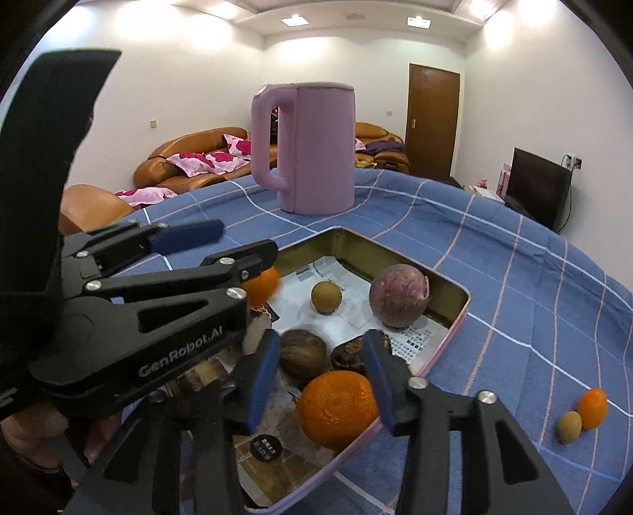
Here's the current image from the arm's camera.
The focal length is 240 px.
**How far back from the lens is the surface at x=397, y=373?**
Around 0.080 m

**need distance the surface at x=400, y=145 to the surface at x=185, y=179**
Around 2.861 m

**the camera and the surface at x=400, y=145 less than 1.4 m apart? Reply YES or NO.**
NO

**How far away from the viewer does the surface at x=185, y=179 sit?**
Around 1.817 m

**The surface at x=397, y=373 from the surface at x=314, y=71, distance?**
Around 4.685 m

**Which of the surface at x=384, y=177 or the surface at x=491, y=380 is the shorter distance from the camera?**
The surface at x=491, y=380

